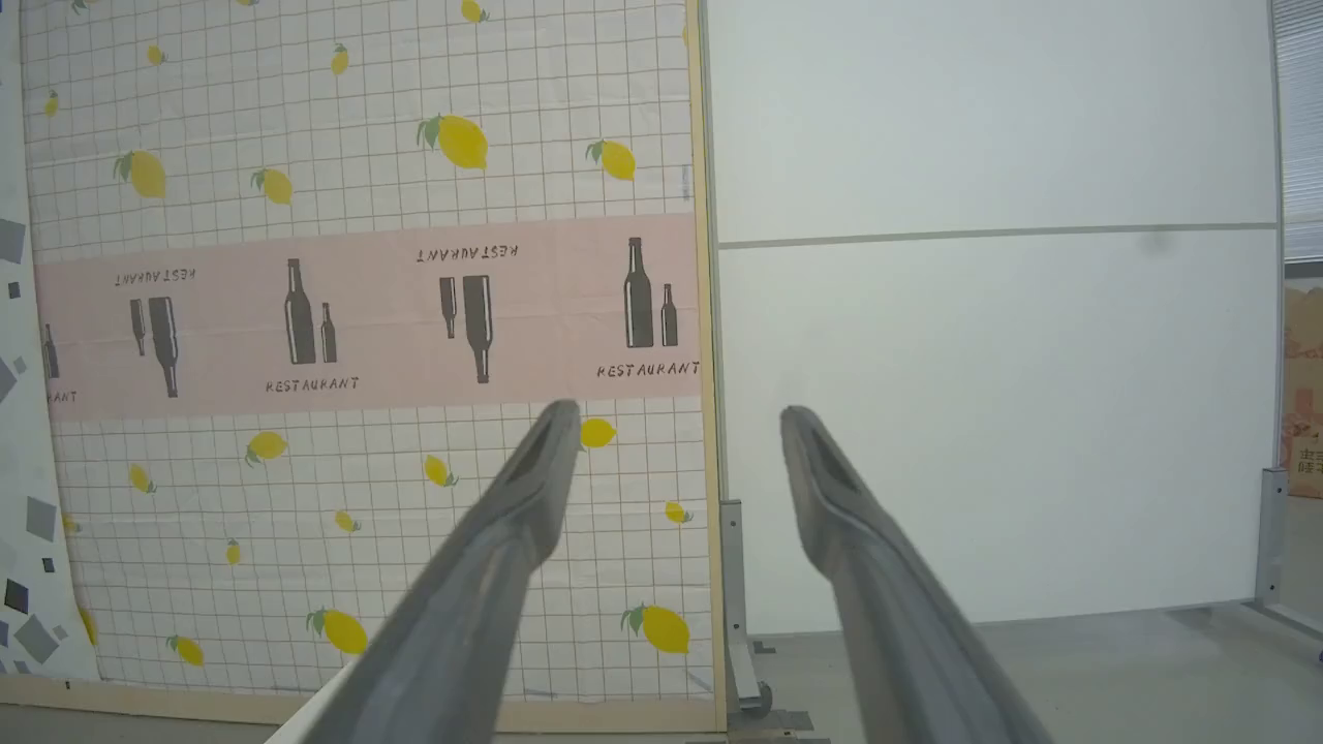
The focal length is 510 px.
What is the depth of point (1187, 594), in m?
1.01
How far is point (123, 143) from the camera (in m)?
0.86
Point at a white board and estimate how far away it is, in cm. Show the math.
Pixel: (1031, 373)
Opposite edges: (994, 238), (1012, 618)
Span in the image = √((1012 − 994)² + (618 − 238)²) = 380 px
True span ≈ 77.6 cm
Depth = focal length × true span ÷ span in the image = 510 × 77.6 ÷ 380 = 104.1 cm
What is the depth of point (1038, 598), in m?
1.03
